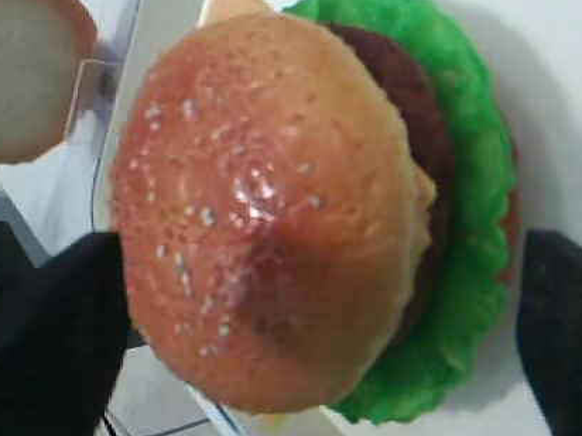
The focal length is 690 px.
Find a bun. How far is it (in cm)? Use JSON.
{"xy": [270, 201], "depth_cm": 13.4}
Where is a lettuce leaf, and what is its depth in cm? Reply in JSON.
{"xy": [408, 381], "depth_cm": 17.4}
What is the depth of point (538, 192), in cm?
17.7
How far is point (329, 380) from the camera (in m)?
0.14
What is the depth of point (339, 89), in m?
0.14
